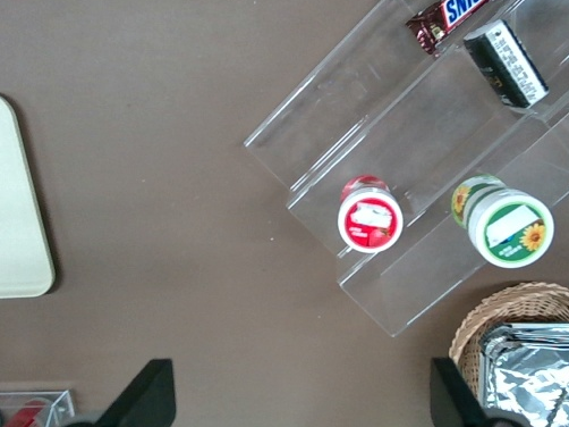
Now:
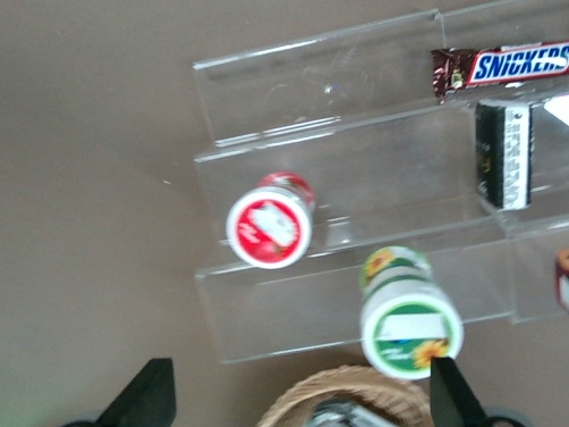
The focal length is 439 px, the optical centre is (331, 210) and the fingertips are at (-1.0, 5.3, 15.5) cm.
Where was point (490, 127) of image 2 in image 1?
[483, 53]
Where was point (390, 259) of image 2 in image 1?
[467, 191]
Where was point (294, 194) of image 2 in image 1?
[372, 188]
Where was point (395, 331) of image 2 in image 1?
[499, 234]
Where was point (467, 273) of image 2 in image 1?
[532, 167]
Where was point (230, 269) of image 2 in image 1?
[361, 265]
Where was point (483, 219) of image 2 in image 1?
[520, 121]
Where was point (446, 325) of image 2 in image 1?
[533, 209]
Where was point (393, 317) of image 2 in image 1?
[492, 225]
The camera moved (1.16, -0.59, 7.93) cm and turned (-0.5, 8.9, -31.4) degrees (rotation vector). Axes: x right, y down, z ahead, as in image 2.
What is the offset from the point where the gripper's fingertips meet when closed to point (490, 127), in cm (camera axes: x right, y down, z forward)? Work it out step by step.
Same point in image 1: (483, 53)
Lens distortion: small, but the parallax is too slight for a reliable depth
Estimated depth ~ 31.2 cm
Right of the camera = (x - centre x) * depth / focal length = (490 - 331) * 31.2 / 439 = 11.3 cm
Down from the camera = (y - centre y) * depth / focal length = (127 - 210) * 31.2 / 439 = -5.9 cm
Offset = (right, down, depth) - fingertips = (11.3, -5.9, 31.2) - (-1.0, 5.3, 15.5) = (12.3, -11.2, 15.7) cm
Between the fingers? no
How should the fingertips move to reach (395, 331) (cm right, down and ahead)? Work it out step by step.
Same point in image 1: (499, 234)
Lens distortion: small
Corrected for the turn = (499, 234) rotated by (0.5, -8.9, 31.4) degrees = (394, 292)
Disparity in y = 292 - 331 = -39 px
Pixels from centre = 292 - 210 = 82 px
Depth = (focal length * move down - pixels from centre * move ahead) / disparity = (439 * (-0.59) - 82 * 7.93) / (-39) = (-259.01 - 650.26) / (-39) = -909.27 / (-39) = 23.3 cm
Right of the camera = (x - centre x) * depth / focal length = (395 - 331) * 23.3 / 439 = 3.4 cm
Down from the camera = (y - centre y) * depth / focal length = (331 - 210) * 23.3 / 439 = 6.4 cm
Offset = (right, down, depth) - fingertips = (3.4, 6.4, 23.3) - (-1.0, 5.3, 15.5) = (4.4, 1.1, 7.8) cm
Between the fingers? no
